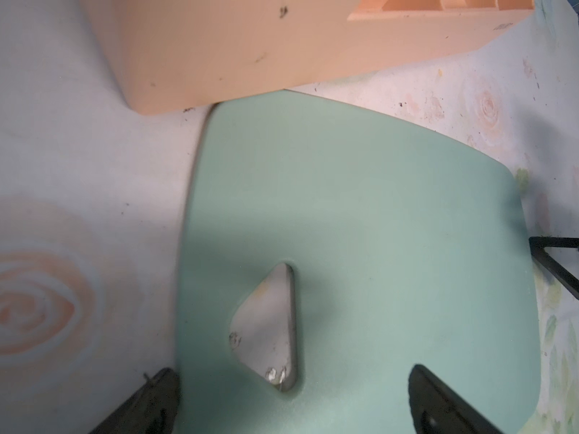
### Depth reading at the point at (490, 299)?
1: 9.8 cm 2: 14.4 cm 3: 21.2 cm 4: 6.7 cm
3

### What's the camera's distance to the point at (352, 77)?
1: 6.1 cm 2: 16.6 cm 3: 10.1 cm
2

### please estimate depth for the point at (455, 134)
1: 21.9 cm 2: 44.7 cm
1

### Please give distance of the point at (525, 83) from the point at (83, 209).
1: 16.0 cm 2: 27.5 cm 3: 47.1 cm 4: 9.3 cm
3

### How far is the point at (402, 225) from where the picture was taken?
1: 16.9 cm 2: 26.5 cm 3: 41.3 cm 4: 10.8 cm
1

